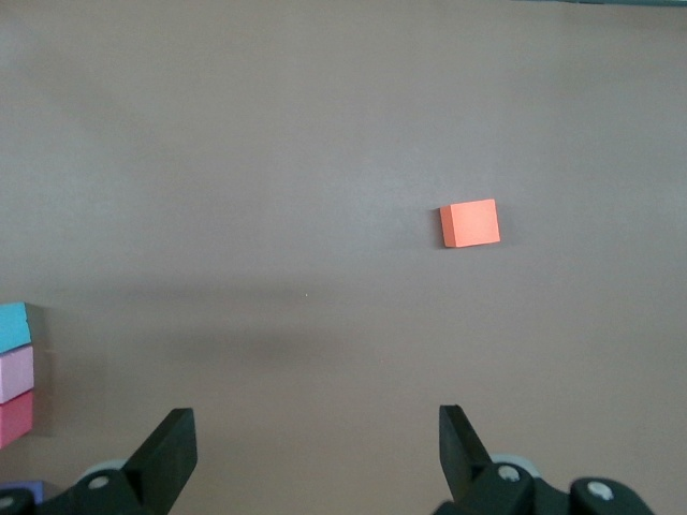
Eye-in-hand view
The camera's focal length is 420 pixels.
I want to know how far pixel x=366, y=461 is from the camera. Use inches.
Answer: 25.2 in
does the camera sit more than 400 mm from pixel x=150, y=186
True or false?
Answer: true
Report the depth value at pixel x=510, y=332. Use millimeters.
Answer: 634 mm
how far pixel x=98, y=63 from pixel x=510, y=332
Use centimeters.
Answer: 73.1 cm
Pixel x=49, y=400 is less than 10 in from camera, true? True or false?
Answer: false
